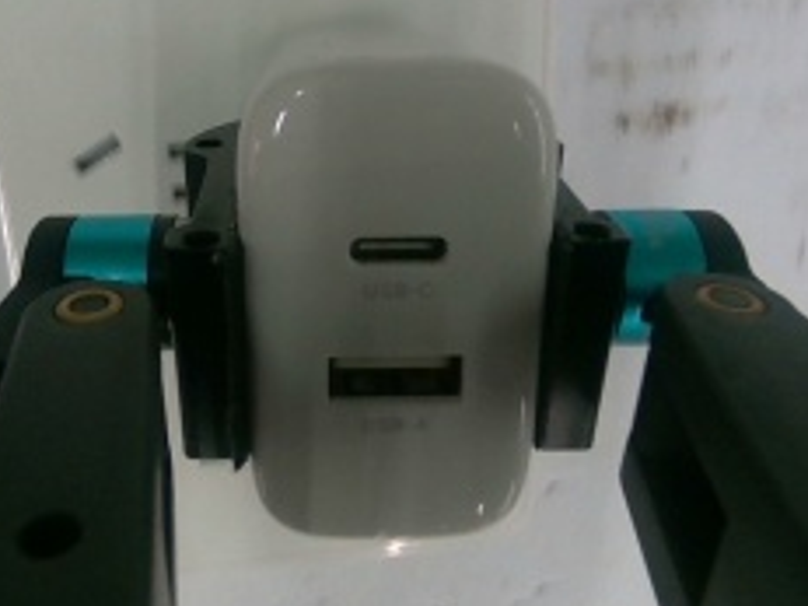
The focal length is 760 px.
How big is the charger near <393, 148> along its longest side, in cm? I'd guess 5.4 centimeters.
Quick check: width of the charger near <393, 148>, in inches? Just about 1.2 inches.
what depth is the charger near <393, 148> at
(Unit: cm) Roughly 7.7 centimeters from the viewpoint.
